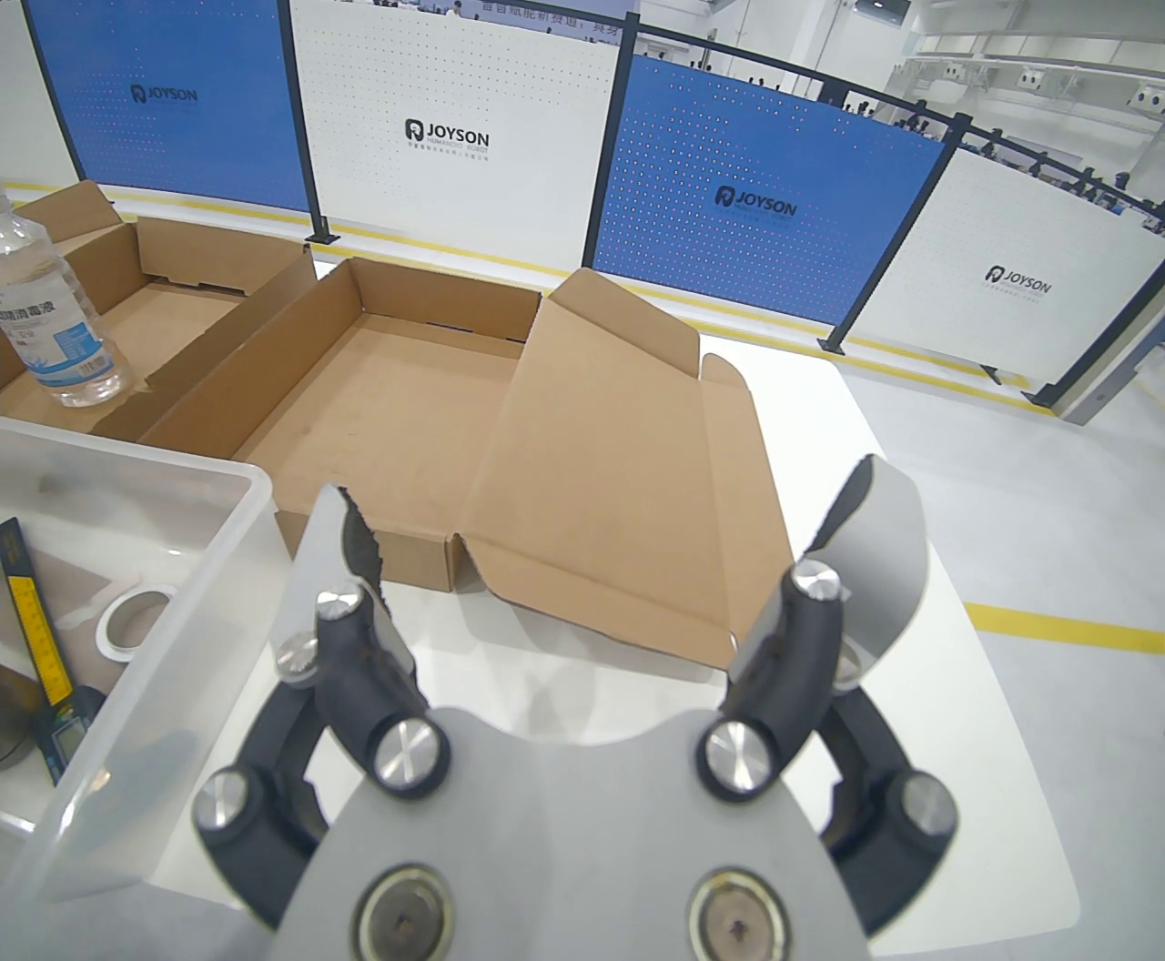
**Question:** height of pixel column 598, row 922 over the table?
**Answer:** It's 22.3 cm up.

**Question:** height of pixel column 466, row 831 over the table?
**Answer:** Its height is 21.9 cm.

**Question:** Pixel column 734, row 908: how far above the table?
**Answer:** It's 22.6 cm up.

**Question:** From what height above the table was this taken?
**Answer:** It's 28.9 cm up.

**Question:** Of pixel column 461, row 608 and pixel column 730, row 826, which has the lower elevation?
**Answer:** It's pixel column 461, row 608.

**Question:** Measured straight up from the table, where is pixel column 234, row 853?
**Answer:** Its height is 20.4 cm.

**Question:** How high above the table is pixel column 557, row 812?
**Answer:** Its height is 22.1 cm.

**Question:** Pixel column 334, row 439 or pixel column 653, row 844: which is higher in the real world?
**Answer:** It's pixel column 653, row 844.

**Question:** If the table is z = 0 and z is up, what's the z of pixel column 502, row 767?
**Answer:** It's 21.9 cm up.

